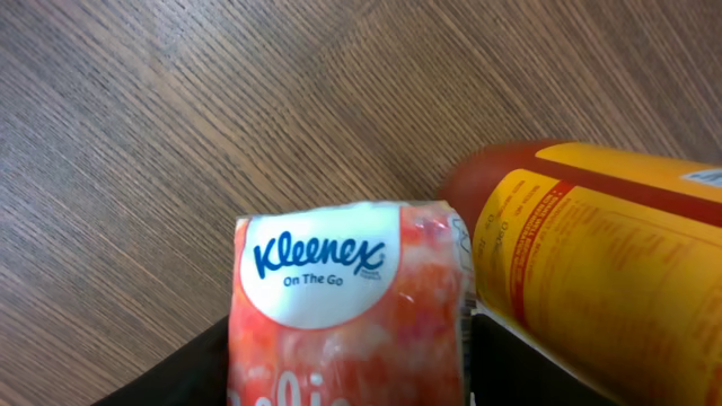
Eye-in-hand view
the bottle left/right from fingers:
Right: 51 millimeters.
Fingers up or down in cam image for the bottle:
Up.
